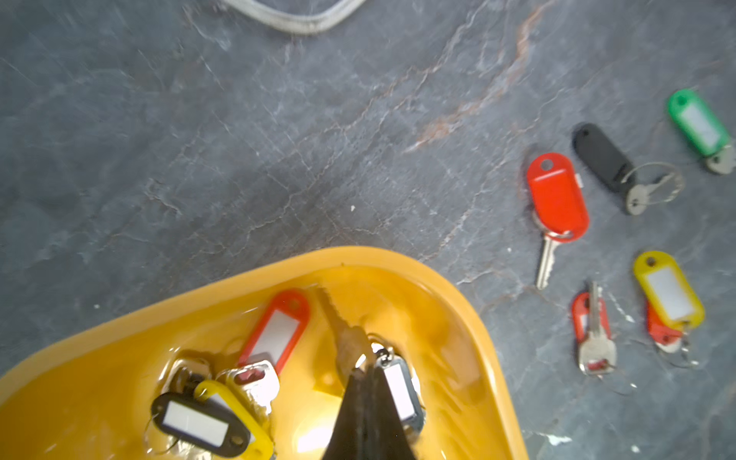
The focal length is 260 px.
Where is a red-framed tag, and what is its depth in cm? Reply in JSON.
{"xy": [282, 324], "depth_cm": 13.2}
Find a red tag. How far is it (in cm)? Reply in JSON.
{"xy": [561, 208], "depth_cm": 14.7}
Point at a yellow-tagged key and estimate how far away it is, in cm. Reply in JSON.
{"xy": [660, 272], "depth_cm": 16.2}
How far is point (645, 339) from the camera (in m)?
0.167
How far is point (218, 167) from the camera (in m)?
0.135
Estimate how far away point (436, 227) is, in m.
0.150
